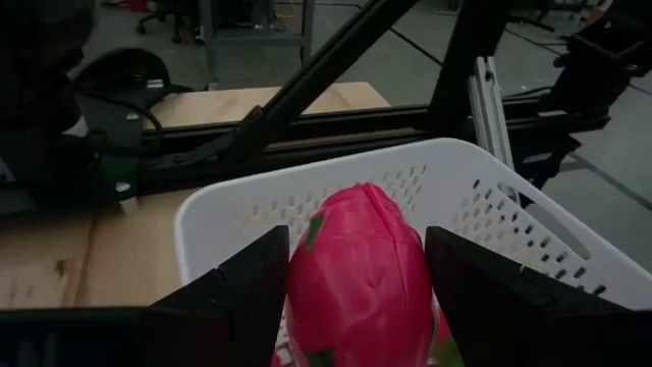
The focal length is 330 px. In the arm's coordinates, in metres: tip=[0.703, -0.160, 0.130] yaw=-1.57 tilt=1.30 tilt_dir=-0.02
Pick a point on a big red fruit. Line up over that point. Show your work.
Big red fruit: pixel (359, 270)
Where the gripper would land: (358, 244)
Offset right in the picture ≈ -0.003 m
Offset up in the picture ≈ -0.018 m
Picture right, in the arm's axes = (cos(yaw), sin(yaw)) = (cos(-1.57), sin(-1.57)) = (0.001, -1.000)
Picture up, in the arm's axes = (-sin(yaw), cos(yaw)) = (1.000, 0.001)
Move = offset right · picture right + offset up · picture up = -0.003 · (0.001, -1.000) + (-0.018) · (1.000, 0.001) = (-0.018, 0.003) m
New position = tip + move = (0.703, -0.160) + (-0.018, 0.003) = (0.685, -0.157) m
Distance to move = √((-0.018)² + 0.003²) = 0.018 m
Lined up before the move (within 0.02 m)? 0.018 < 0.02, so yes
